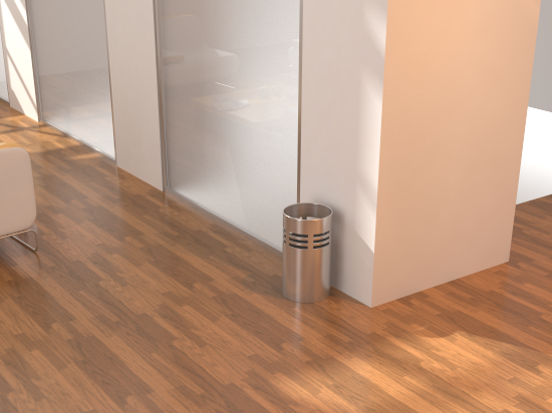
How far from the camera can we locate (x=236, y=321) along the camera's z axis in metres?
4.30

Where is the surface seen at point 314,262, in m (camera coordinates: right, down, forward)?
(0.19, 0.28, 4.41)

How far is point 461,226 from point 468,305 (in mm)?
432

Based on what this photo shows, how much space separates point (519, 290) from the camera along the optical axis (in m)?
4.64

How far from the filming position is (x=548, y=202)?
19.3 feet

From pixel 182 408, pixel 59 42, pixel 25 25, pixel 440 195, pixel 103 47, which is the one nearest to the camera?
pixel 182 408

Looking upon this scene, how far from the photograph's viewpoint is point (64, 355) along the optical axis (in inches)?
156

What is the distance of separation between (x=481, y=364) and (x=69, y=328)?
1.92 meters

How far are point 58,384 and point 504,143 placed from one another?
254 centimetres

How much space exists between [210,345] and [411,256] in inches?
45.1

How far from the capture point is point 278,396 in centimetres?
367

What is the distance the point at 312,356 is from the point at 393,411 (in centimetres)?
54

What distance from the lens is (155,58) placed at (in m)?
5.77

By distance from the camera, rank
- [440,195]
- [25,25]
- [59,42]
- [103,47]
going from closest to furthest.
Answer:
[440,195] → [103,47] → [59,42] → [25,25]

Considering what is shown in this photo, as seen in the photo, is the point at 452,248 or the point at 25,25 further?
the point at 25,25

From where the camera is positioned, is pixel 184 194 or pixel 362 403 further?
pixel 184 194

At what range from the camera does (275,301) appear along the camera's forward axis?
14.8 ft

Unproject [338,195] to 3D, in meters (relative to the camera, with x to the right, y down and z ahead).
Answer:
(0.31, -0.05, 4.48)

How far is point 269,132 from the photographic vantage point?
4906 mm

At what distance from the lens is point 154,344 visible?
408cm

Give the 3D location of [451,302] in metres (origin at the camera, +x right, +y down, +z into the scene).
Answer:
(0.88, 0.48, 4.50)

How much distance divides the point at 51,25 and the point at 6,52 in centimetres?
116

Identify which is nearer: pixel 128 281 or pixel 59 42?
pixel 128 281
